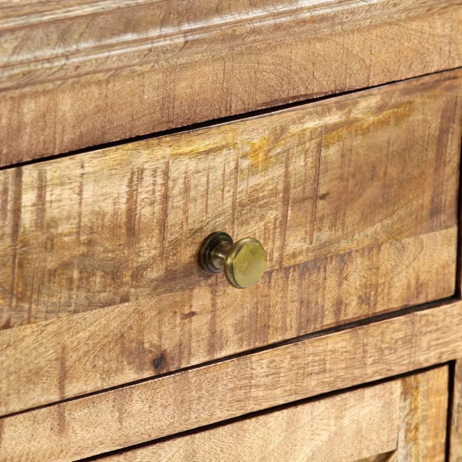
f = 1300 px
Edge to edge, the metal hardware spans 25 millimeters.
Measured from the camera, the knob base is 724 millimeters away.
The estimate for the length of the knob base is 24 millimeters.
